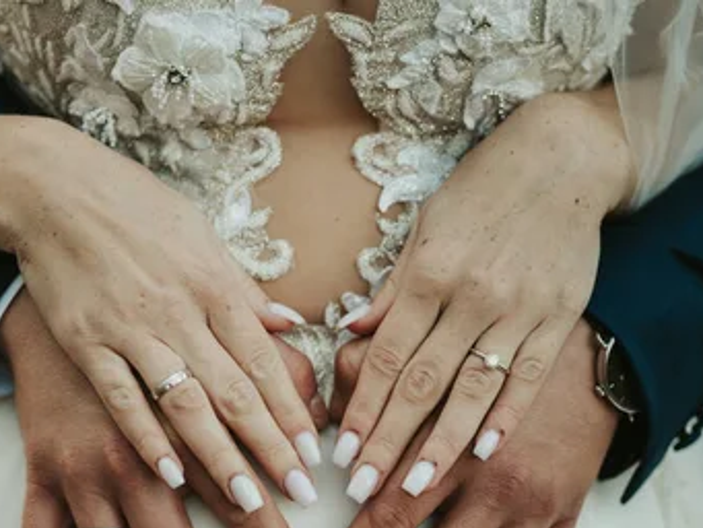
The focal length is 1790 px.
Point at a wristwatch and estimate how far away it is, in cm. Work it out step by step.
Location: (615, 376)
Endpoints: (598, 328), (629, 419)
Apparent size = √((629 - 598)² + (419 - 328)²) = 96 px
Real size ≈ 3.9 cm
Distance = focal length · real size / apparent size = 1790 · 3.9 / 96 = 72.7 cm
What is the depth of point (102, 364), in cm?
70.7
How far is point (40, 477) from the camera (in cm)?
72.6
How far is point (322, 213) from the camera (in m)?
0.77
